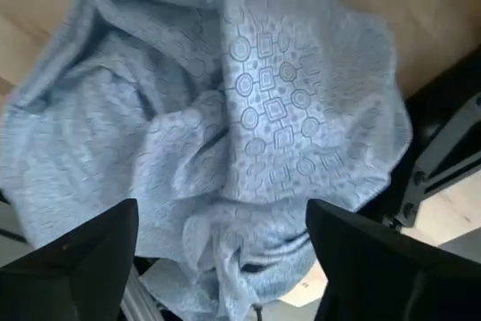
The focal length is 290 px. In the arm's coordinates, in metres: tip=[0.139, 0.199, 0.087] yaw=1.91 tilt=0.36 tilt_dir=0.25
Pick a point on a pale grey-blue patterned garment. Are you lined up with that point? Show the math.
Pale grey-blue patterned garment: pixel (223, 134)
Where the gripper would land: (224, 126)
Error right in the image ≈ 0.000 m
Error up in the image ≈ -0.004 m
Image right, in the arm's axes = (cos(yaw), sin(yaw)) = (cos(1.91), sin(1.91)) = (-0.333, 0.943)
Image up, in the arm's axes = (-sin(yaw), cos(yaw)) = (-0.943, -0.333)
Move = error right * image right + error up * image up = 0.000 * (-0.333, 0.943) + (-0.004) * (-0.943, -0.333) = (0.004, 0.001) m
Goal = tip + move = (0.139, 0.199) + (0.004, 0.001) = (0.143, 0.200) m
Length of the move = sqrt(0.004^2 + 0.001^2) = 0.004 m
Lined up (within 0.02 m)? 0.004 < 0.02, so yes
